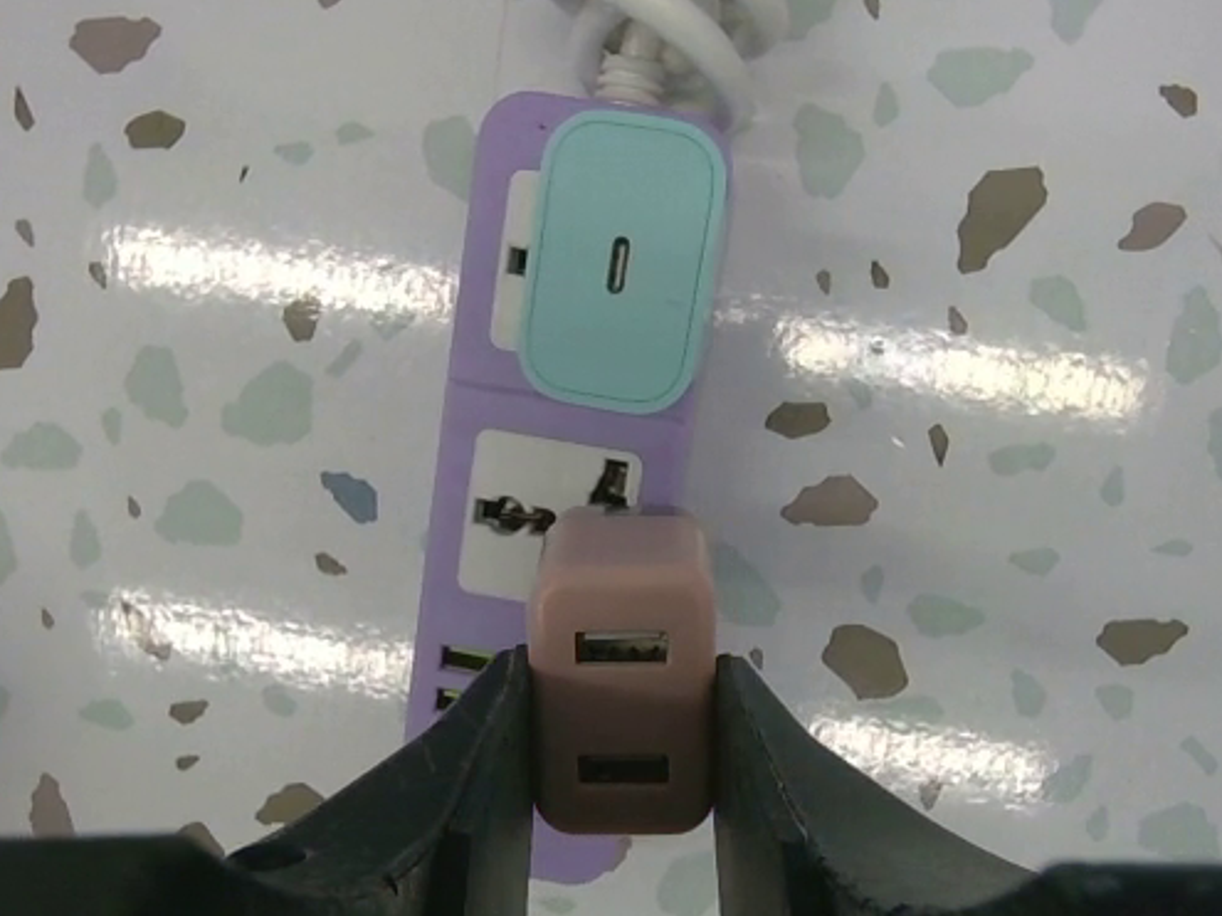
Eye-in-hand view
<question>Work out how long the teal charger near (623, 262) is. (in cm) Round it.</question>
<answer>4 cm</answer>
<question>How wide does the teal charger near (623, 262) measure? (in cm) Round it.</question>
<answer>3 cm</answer>
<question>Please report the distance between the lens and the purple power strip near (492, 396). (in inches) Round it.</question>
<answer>8 in</answer>
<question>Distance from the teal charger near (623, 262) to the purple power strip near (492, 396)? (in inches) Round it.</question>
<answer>2 in</answer>
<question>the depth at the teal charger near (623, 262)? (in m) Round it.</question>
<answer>0.14 m</answer>
